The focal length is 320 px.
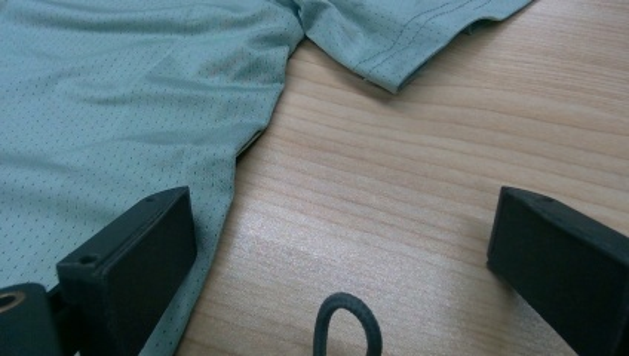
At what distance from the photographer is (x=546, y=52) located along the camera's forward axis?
13.9 centimetres

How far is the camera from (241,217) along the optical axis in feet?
0.34

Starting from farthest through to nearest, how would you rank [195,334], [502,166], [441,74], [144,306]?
[441,74] > [502,166] > [195,334] > [144,306]

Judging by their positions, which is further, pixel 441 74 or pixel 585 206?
pixel 441 74

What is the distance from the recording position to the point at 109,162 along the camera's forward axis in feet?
0.36

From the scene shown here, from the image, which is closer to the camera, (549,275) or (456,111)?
(549,275)

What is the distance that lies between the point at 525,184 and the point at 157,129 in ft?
0.43

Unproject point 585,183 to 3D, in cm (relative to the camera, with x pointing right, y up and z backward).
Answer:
(9.3, -0.2, -10.9)

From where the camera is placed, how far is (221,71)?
127 mm

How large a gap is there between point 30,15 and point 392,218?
18.3cm

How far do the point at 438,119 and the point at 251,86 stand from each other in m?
0.07

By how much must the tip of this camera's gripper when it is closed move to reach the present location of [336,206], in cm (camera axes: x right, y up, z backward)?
(-0.2, -0.1, 0.7)

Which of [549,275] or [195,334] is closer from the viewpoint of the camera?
[549,275]

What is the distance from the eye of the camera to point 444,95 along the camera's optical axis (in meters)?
0.13

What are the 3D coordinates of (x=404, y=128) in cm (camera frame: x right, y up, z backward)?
(3.4, 1.9, -12.0)

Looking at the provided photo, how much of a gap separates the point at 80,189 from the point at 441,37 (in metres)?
0.14

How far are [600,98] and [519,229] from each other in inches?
3.68

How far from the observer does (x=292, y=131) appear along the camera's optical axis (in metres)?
0.12

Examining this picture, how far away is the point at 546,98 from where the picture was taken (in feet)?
0.42

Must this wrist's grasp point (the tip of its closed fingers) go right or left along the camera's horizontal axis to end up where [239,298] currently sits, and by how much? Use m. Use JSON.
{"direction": "left", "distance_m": 0.030}

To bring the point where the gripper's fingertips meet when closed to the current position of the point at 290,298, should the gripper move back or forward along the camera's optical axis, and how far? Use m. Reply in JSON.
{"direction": "back", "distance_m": 0.020}

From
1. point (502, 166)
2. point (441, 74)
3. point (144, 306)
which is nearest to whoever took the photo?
point (144, 306)

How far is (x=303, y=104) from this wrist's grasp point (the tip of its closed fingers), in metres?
0.04

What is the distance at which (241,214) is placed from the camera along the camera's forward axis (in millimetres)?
105

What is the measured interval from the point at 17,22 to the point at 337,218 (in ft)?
0.56

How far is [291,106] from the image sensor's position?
12.5cm

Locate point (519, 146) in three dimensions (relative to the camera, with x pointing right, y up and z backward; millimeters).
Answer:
(75, 12, -116)
